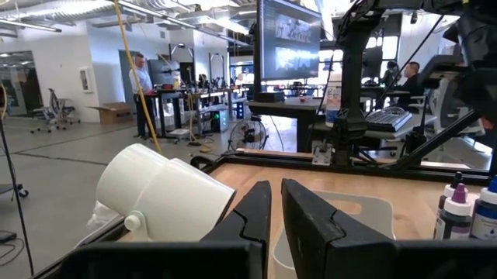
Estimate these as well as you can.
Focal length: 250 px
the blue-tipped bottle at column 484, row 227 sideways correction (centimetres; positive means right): +33.6
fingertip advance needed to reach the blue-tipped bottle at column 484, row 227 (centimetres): 21.0
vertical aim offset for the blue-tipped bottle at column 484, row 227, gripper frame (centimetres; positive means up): -19.0
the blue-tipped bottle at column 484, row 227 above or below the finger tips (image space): below
